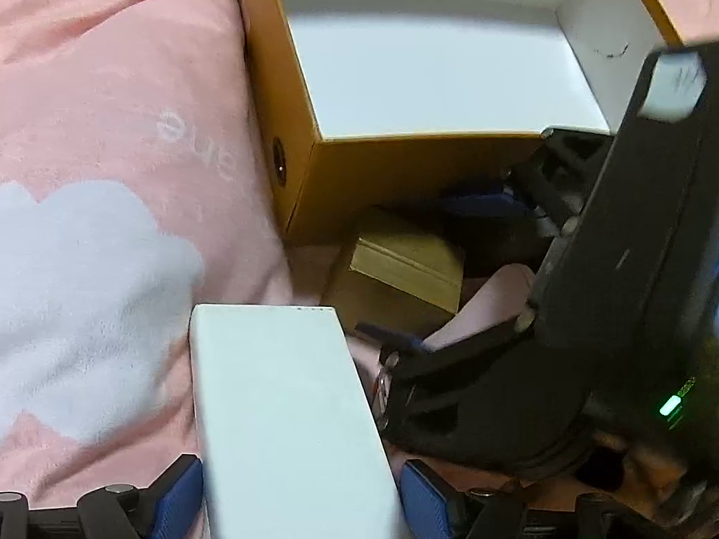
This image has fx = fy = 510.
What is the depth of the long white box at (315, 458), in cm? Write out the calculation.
Actual size ≈ 5.0 cm
Endpoints: (204, 472), (383, 450)
Size in the image = √((383 - 204)² + (472 - 450)²) = 180 px
Depth = focal length · actual size / size in the image = 510 · 5.0 / 180 = 14.2 cm
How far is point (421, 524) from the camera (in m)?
0.11
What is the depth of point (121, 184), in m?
0.19
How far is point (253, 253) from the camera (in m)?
0.24
